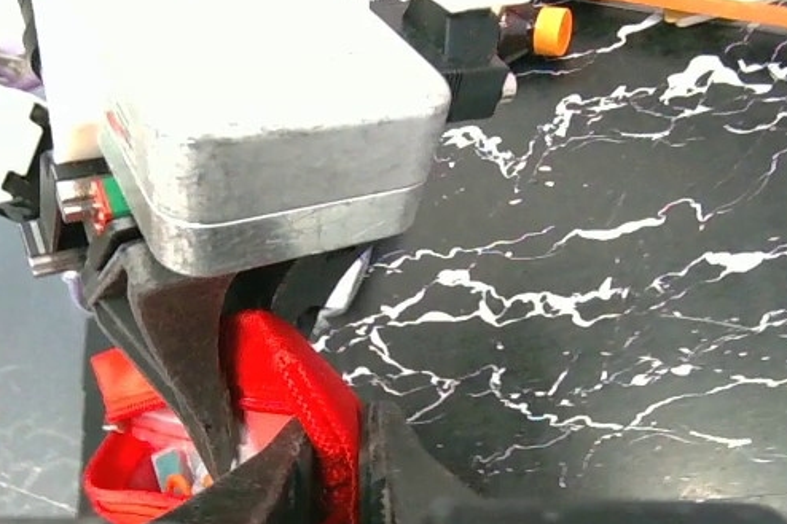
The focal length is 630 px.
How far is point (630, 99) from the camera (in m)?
0.40
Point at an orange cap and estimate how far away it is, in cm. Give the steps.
Location: (553, 27)
Opposite edges: (552, 7), (552, 54)
Size in pixels = 54 - 7 = 47 px
Real size ≈ 2.8 cm
Distance from the camera = focal length * real size / size in pixels = 630 * 2.8 / 47 = 37.5 cm
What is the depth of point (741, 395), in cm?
32.3
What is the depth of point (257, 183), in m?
0.08
